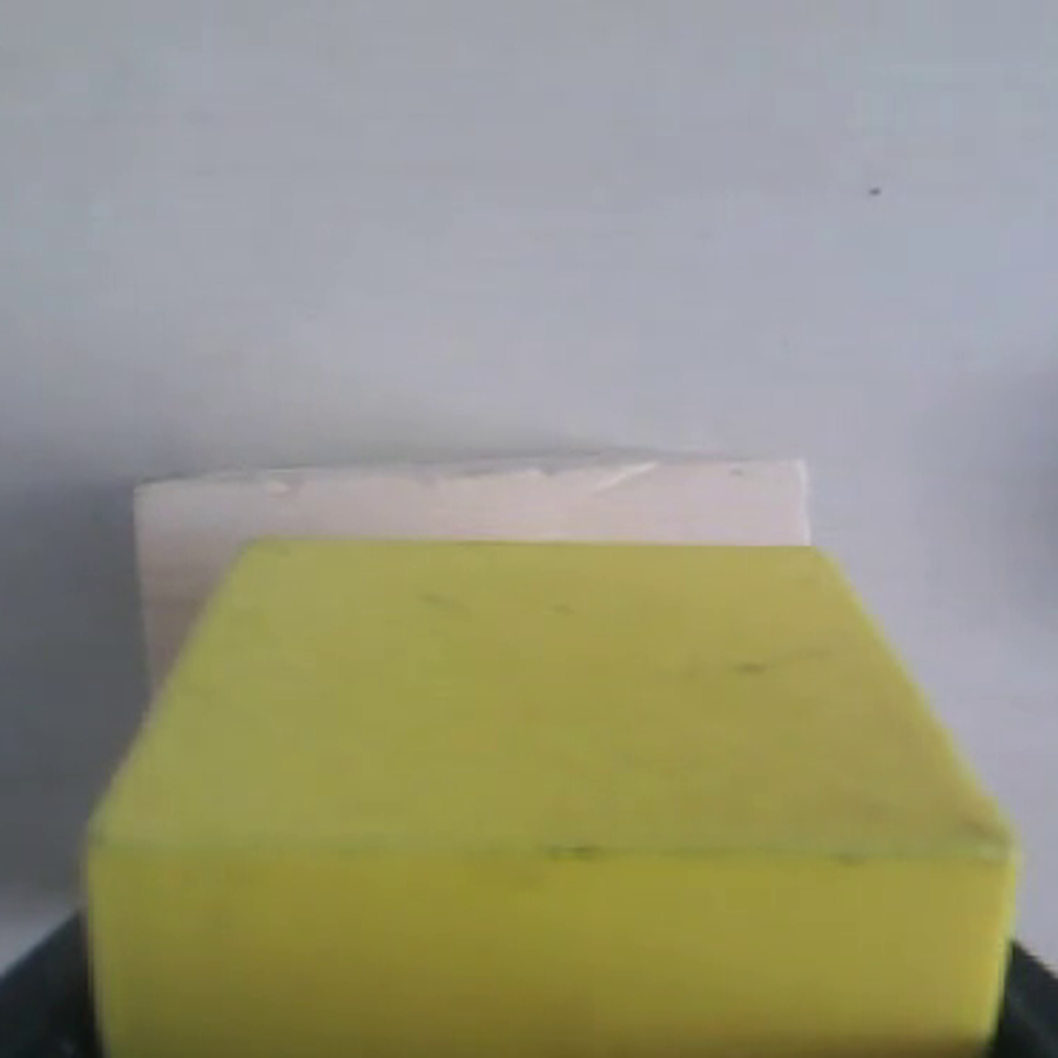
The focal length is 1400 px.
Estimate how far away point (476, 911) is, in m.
0.084
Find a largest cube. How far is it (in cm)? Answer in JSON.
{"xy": [553, 888], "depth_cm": 8.3}
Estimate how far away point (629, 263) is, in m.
0.241
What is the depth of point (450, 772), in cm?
9.0
